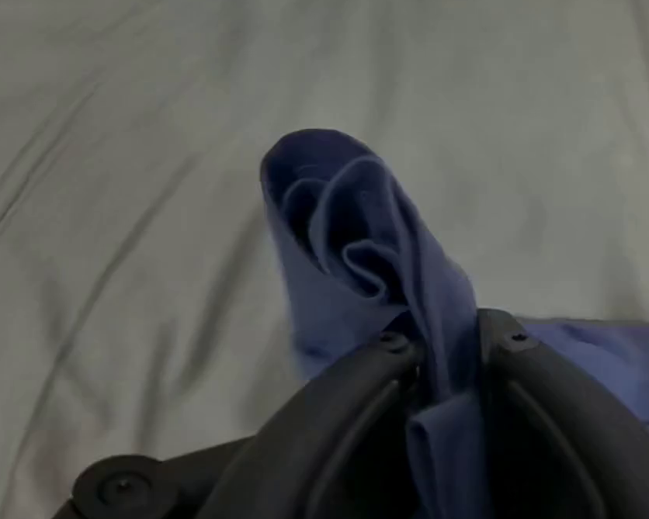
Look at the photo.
Depth reading at the spot at pixel (636,70)? A rough figure will do. 50 cm
Depth reading at the spot at pixel (451,12)? A rough figure will do. 39 cm
Depth reading at the spot at pixel (414,5)? A rough figure will do. 37 cm
Depth reading at the spot at pixel (575,195)? A rough figure will do. 37 cm
Depth reading at the spot at pixel (73,192)? A rough figure will do. 24 cm
Depth reading at the spot at pixel (237,266)? A rough figure will do. 26 cm
Give the depth of the spot at pixel (567,387) relative to the camera. A rough figure will do. 7 cm
